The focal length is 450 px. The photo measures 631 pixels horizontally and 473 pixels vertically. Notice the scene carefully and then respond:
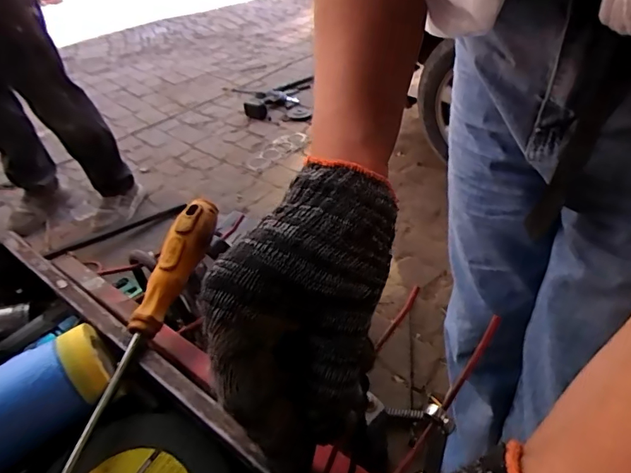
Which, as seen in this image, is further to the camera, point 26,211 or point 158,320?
point 26,211

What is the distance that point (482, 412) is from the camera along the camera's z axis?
0.699m

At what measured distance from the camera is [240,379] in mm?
195

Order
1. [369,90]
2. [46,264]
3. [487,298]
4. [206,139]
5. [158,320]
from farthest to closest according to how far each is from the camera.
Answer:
[206,139] → [487,298] → [46,264] → [158,320] → [369,90]

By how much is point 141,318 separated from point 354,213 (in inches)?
6.61

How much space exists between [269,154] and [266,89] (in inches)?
29.46

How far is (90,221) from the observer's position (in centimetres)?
175.5

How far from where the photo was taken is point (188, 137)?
2.253 meters

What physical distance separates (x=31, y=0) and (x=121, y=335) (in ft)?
5.029

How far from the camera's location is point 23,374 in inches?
10.93

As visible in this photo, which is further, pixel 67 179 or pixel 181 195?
pixel 67 179

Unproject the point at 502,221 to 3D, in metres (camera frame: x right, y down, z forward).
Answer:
(0.220, -0.017, 0.511)

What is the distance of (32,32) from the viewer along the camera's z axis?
142.5 centimetres

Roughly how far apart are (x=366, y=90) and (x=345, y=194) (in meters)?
0.069

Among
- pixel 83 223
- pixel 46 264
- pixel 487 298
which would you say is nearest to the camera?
pixel 46 264

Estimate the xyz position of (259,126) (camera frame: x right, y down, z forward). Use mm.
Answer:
(-265, -544, 2259)

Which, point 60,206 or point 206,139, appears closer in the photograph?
point 60,206

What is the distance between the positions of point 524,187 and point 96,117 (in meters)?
1.533

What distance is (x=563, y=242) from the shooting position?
47.5cm

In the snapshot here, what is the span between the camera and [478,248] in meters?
0.554

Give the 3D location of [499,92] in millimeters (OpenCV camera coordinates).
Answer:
(181, -141, 421)

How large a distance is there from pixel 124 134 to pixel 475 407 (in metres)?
2.122

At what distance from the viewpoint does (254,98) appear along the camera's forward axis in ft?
8.149
